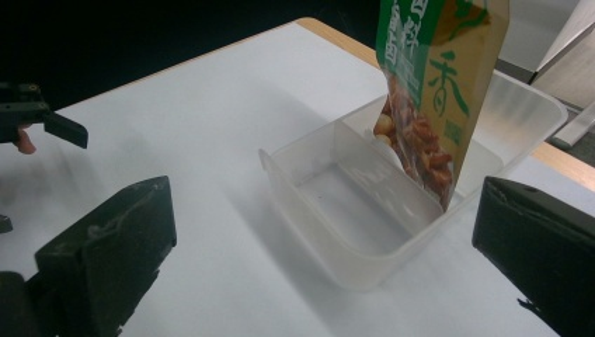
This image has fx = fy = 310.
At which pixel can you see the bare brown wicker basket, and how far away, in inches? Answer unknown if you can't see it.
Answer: unknown
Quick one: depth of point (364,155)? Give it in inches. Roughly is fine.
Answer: 11 inches.
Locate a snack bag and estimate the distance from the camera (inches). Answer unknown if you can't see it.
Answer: (434,84), 8 inches
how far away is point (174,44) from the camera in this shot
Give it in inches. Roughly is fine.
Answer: 41 inches.
